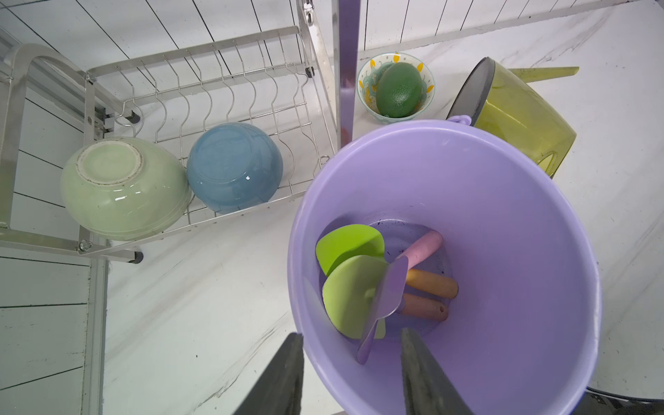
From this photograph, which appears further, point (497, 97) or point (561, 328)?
point (497, 97)

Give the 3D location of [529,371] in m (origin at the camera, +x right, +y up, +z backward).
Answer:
(0.134, -0.111, -0.169)

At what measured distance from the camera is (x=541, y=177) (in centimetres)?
17.4

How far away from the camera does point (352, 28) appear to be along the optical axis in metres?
0.121

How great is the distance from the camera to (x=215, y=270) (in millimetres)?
319

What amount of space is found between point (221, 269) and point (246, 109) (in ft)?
0.792

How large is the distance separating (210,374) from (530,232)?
375 millimetres

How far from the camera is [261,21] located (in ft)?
1.201

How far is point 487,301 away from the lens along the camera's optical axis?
0.796ft

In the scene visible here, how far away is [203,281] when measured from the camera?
0.315m

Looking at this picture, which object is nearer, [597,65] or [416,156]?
[416,156]

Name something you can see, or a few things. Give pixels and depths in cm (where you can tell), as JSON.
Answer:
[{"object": "purple scoop", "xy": [390, 291]}, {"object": "bucket", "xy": [467, 129], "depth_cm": 18.2}, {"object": "pink handle", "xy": [424, 246], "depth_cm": 28.6}, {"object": "bright-green trowel", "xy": [348, 244], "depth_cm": 22.4}, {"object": "green bowl", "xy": [122, 187], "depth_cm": 22.8}, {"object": "pale-green spade", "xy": [350, 294], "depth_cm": 21.5}]

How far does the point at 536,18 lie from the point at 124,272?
0.822 metres

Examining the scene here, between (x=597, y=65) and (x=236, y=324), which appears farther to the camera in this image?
(x=597, y=65)

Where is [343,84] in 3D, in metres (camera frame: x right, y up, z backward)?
(0.000, 0.077, -0.154)

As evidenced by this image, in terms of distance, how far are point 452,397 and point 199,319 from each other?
0.340 meters

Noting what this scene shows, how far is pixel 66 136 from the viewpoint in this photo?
0.365 meters

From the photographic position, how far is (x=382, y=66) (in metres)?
0.363
